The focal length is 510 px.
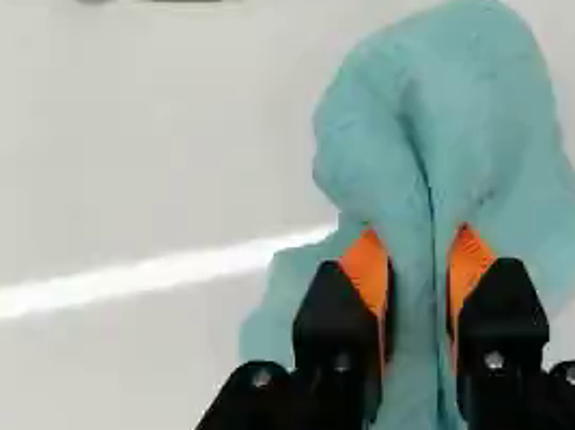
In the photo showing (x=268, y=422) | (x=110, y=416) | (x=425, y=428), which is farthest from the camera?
(x=110, y=416)

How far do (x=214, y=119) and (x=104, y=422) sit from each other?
0.153 metres

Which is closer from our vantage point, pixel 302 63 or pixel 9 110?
pixel 302 63

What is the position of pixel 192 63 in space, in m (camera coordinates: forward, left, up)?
(0.301, 0.052, 0.086)

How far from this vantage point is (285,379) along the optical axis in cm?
13.5

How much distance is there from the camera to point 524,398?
0.372 feet

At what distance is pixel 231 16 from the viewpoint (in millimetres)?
302

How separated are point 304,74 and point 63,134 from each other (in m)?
0.133

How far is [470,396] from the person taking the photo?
12.1 cm

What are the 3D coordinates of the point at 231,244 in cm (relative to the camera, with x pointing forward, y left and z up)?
(27.6, 2.6, -1.4)

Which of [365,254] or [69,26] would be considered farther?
[69,26]

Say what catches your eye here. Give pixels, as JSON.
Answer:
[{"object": "towel", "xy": [449, 125]}]

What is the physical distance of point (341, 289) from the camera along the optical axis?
135mm

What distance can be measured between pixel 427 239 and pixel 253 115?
168 mm

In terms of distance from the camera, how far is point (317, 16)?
0.950 feet

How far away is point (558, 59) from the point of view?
9.91 inches

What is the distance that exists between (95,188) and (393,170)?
0.199 m

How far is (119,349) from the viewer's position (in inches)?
10.99
